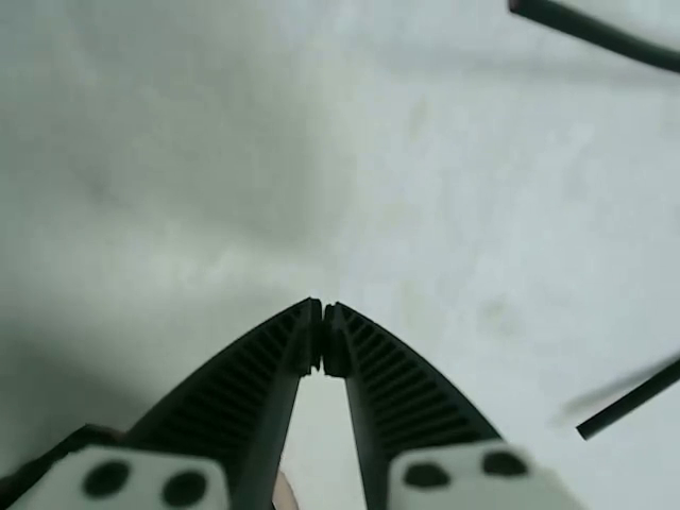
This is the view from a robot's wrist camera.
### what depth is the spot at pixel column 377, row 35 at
12.0 centimeters

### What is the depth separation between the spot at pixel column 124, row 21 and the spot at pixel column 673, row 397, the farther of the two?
4.2 centimeters

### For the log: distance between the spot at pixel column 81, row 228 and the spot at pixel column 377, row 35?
9.9 centimeters

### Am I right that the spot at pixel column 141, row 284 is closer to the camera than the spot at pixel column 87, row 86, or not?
no

